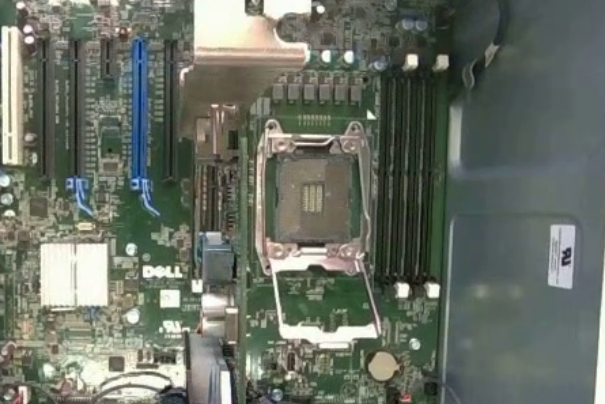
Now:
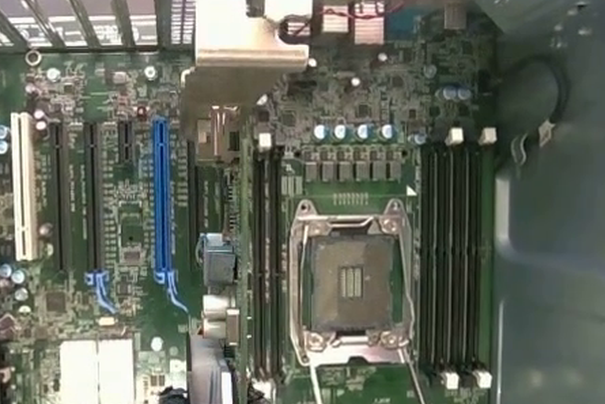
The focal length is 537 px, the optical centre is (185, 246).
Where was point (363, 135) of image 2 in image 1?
[327, 59]
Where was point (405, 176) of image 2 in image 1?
[366, 100]
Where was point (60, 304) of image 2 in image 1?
[42, 209]
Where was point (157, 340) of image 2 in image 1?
[131, 246]
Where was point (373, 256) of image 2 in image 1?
[333, 174]
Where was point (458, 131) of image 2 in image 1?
[414, 57]
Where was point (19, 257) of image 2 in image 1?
[5, 161]
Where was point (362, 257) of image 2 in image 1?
[323, 175]
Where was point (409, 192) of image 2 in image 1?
[369, 116]
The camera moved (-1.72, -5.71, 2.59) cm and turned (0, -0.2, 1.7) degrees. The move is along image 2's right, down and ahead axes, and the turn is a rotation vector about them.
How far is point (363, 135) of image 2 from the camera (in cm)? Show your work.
Same point in image 1: (327, 59)
Lens distortion: small
With the camera's turn undone = (327, 59) rotated by (0, 0.2, -1.7) degrees = (323, 55)
Shift in y = 55 − 135 = -80 px
Pixels from centre = 55 − 246 = -191 px
Depth = (focal length × move down − pixels from centre × move ahead) / shift = (537 × (-5.71) − (-191) × 2.59) / (-80) = (-3066.27 − (-494.69)) / (-80) = -2571.58 / (-80) = 32.1 cm
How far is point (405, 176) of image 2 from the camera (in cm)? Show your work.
Same point in image 1: (366, 100)
Lens distortion: small
With the camera's turn undone = (366, 100) rotated by (0, 0.2, -1.7) degrees = (364, 94)
Shift in y = 94 − 176 = -82 px
Pixels from centre = 94 − 246 = -152 px
Depth = (focal length × move down − pixels from centre × move ahead) / shift = (537 × (-5.71) − (-152) × 2.59) / (-82) = (-3066.27 − (-393.68)) / (-82) = -2672.59 / (-82) = 32.6 cm
